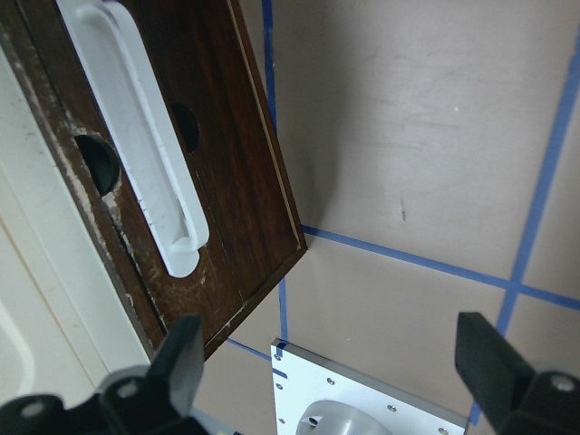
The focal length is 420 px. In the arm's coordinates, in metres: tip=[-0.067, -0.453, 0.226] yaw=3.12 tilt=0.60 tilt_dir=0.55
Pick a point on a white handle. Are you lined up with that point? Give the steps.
White handle: at (105, 36)
Spot straight below the gripper: (462, 137)
Offset right in the image ≈ -0.180 m
Offset up in the image ≈ 0.084 m
Image right, in the arm's axes = (cos(yaw), sin(yaw)) = (cos(3.12), sin(3.12)) = (-1.000, 0.022)
Image up, in the arm's axes = (-sin(yaw), cos(yaw)) = (-0.022, -1.000)
Move = offset right · image right + offset up · image up = -0.180 · (-1.000, 0.022) + 0.084 · (-0.022, -1.000) = (0.178, -0.088) m
Goal = tip + move = (-0.067, -0.453) + (0.178, -0.088) = (0.111, -0.541) m
Length of the move = √(0.178² + (-0.088)²) = 0.199 m
Lined up (within 0.02 m)? 0.199 ≥ 0.02, so no
